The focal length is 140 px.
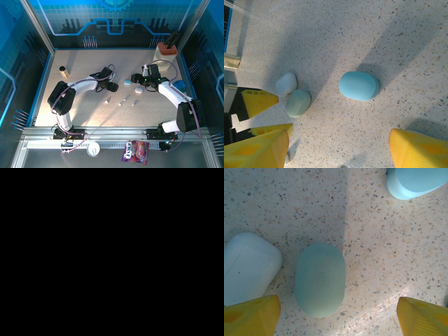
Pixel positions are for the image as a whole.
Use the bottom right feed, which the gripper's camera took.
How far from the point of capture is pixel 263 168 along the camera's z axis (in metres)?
0.13

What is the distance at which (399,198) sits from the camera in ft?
0.47

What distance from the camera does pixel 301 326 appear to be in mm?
135

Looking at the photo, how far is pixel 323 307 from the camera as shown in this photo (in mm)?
114

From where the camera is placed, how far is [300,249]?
0.14m

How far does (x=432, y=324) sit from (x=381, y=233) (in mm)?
100

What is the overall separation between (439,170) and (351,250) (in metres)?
0.11

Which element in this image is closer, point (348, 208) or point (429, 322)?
point (429, 322)

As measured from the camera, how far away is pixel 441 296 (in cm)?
15.6

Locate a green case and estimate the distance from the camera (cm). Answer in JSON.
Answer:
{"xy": [320, 279], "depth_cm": 11.3}

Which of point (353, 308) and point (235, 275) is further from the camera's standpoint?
point (353, 308)

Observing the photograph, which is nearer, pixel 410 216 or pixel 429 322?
pixel 429 322

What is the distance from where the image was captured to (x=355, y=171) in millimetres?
146

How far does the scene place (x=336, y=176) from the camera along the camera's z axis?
0.469 feet

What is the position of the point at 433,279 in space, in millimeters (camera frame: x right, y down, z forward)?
(107, 30, 155)

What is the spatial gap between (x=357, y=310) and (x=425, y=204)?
0.14 meters

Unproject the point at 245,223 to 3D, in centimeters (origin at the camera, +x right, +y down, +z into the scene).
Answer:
(-8.3, -2.6, 13.1)

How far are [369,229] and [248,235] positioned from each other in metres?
0.11
